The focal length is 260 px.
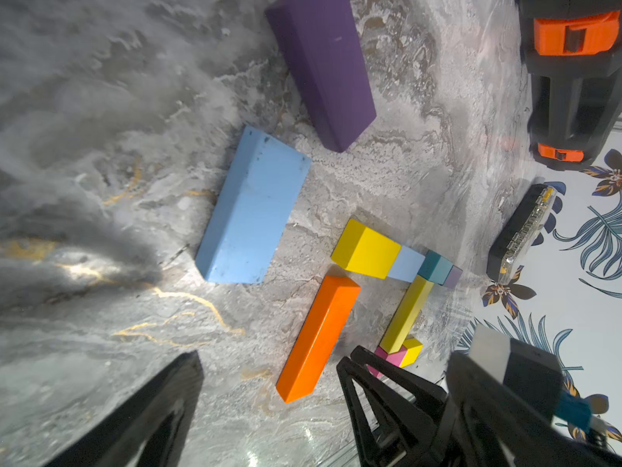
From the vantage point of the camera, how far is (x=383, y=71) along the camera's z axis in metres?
0.141

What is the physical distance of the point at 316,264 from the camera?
0.171 metres

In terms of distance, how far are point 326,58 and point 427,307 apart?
35.6cm

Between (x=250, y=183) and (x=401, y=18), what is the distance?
0.392 ft

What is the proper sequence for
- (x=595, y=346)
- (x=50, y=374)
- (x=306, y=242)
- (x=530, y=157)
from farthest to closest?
(x=595, y=346), (x=530, y=157), (x=306, y=242), (x=50, y=374)

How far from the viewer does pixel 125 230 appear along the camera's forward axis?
0.314 feet

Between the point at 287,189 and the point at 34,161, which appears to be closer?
the point at 34,161

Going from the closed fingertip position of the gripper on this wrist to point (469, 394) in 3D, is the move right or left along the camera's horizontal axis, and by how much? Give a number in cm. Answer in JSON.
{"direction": "right", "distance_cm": 4.6}

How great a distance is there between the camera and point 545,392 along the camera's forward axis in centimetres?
14.6

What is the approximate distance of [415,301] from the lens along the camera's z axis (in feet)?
0.941

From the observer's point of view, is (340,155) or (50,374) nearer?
(50,374)

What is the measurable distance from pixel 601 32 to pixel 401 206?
0.621ft

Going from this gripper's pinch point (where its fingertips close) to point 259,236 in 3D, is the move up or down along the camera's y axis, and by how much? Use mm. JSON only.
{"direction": "up", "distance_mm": 45}

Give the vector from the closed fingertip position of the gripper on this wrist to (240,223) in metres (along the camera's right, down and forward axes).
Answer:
(-0.033, -0.050, 0.010)

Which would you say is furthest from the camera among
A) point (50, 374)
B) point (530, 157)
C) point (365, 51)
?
point (530, 157)

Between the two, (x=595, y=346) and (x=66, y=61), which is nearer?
(x=66, y=61)

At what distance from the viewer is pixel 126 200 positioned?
0.092 metres

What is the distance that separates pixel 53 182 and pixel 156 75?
1.65 inches

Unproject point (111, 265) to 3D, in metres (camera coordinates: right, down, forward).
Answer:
(-0.071, 0.011, 0.098)

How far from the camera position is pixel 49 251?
0.280ft

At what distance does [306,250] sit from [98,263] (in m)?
0.096

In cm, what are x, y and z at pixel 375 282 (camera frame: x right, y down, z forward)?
(5.9, 4.1, 23.7)

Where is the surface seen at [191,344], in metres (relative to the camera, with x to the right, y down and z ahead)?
(-0.059, 0.051, 0.135)

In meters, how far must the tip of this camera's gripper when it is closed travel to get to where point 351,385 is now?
0.167

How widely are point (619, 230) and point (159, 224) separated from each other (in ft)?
2.928

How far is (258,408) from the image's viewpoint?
0.645ft

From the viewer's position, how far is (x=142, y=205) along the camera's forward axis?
0.313 feet
